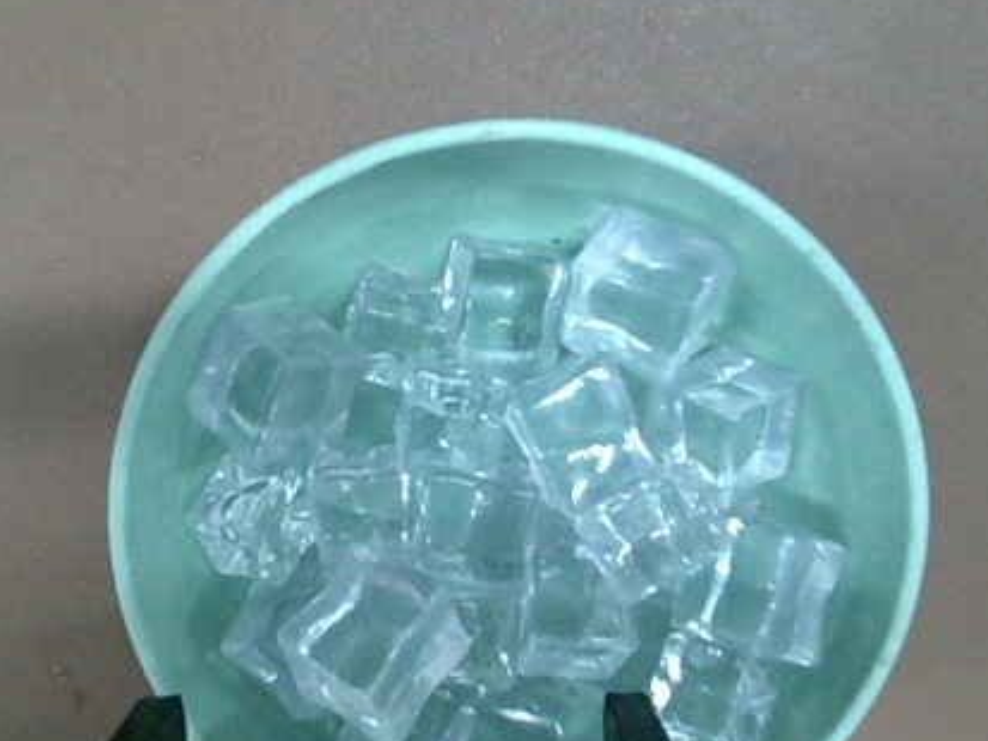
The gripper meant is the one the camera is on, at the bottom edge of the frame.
lateral/vertical alignment correction for the green bowl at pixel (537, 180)
Give it in cm. A rough figure will do.
2 right, then 10 up
Measure the sideways offset of the ice at pixel (649, 280) from the jaws. Give it in cm. A rough figure will do.
4 right
wrist view, fingers at the ice at pixel (649, 280), up or down?
up
